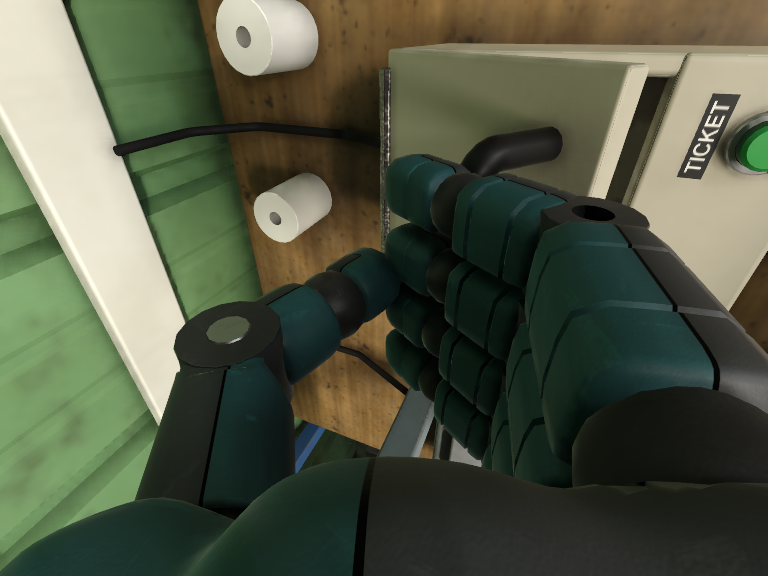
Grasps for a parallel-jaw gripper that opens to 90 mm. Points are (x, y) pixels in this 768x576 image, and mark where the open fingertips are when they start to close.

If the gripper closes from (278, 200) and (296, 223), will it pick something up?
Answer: No

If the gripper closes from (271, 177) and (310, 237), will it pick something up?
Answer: Yes

